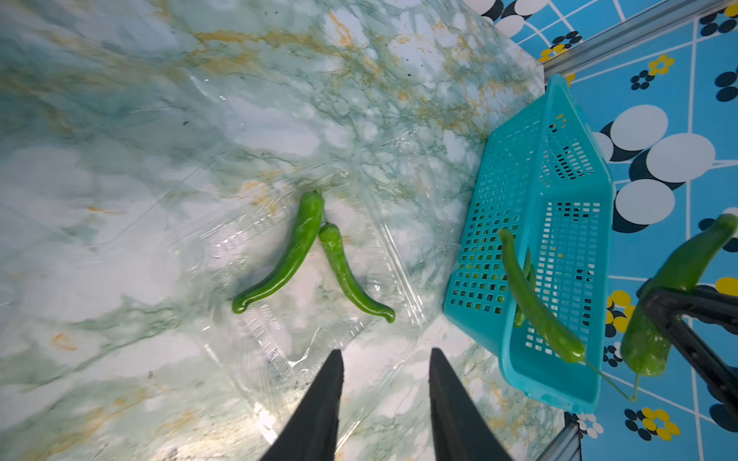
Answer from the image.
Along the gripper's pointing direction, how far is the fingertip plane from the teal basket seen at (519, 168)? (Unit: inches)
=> 9.4
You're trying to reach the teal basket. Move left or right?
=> right
